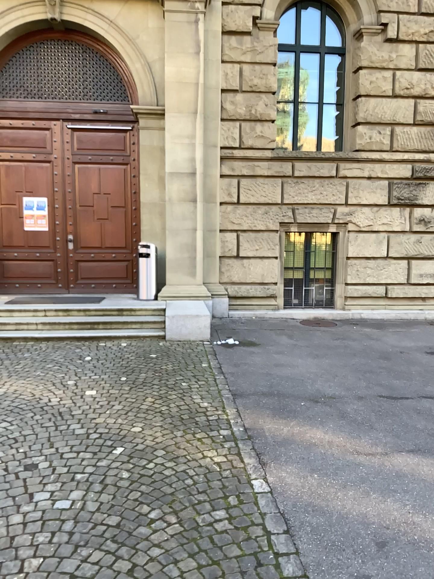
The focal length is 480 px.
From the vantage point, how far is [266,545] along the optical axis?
8.46 feet

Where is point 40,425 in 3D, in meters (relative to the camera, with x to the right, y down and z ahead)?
(-1.48, 1.20, 4.07)

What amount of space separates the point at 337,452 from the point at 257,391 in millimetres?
1427

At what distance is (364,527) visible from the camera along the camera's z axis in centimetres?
274

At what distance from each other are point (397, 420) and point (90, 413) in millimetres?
2733

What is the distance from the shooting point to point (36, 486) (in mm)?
3143

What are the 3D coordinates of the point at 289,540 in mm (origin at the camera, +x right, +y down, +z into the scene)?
(398, 1399, 2615)

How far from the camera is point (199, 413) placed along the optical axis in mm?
4391

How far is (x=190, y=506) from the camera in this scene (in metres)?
2.93

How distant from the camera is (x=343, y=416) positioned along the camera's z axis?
14.3 feet

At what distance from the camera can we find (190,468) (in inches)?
134

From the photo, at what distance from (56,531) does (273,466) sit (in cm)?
150

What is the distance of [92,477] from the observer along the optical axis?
3256 millimetres

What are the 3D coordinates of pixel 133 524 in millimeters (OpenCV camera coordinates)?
(-473, 1379, 2748)

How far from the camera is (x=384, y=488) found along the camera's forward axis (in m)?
3.14
